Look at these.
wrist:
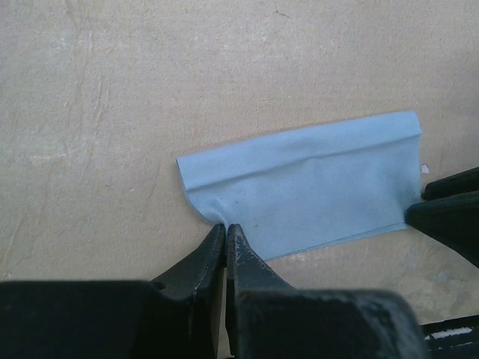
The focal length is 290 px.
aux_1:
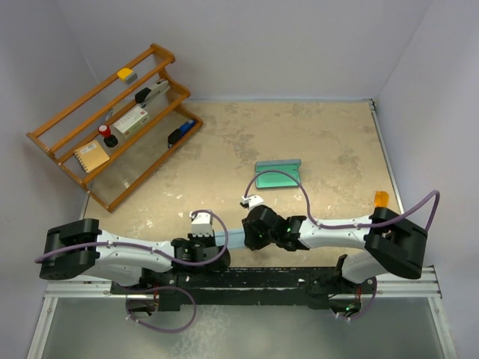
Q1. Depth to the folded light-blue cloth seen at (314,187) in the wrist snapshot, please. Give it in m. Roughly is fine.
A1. Close to 0.16m.

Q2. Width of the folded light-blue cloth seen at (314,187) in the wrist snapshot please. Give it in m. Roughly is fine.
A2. 0.07m wide.

